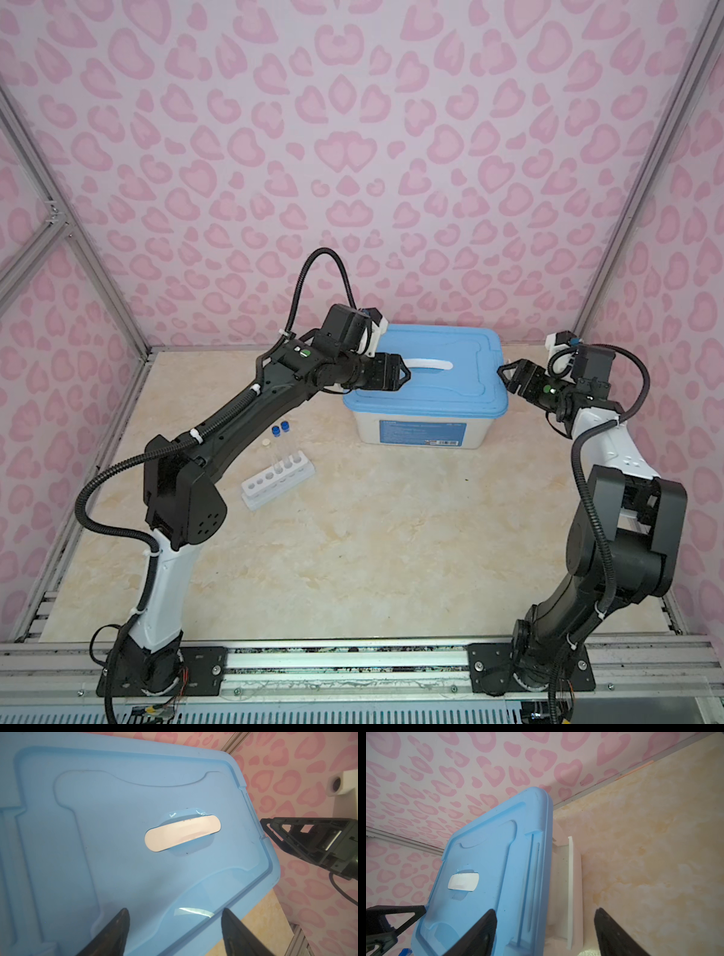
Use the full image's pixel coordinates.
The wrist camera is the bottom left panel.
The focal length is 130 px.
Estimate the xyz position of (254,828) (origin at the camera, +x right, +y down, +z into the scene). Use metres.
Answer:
(0.142, -0.026, 0.222)

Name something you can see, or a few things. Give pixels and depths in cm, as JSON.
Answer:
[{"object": "blue lid", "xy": [116, 809], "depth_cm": 12.3}]

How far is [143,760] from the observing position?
15.1 cm

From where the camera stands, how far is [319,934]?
1.554 feet

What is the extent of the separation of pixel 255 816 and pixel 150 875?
8.74 inches

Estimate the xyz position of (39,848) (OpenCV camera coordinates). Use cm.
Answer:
(-10.1, 0.3, 9.3)

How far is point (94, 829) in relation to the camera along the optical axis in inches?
4.39

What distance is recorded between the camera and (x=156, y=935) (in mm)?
112

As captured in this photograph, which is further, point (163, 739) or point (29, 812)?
point (163, 739)

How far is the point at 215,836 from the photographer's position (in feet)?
0.569

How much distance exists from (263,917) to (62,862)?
1.850 feet

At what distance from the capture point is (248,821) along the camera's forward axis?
0.219 meters

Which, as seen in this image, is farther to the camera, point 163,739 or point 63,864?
point 163,739

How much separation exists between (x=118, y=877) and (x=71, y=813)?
6.4cm

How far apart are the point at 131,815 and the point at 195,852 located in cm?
8.3

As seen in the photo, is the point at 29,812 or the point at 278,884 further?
the point at 278,884

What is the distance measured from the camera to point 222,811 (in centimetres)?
19.3

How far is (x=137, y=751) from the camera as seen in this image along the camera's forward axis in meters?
0.145
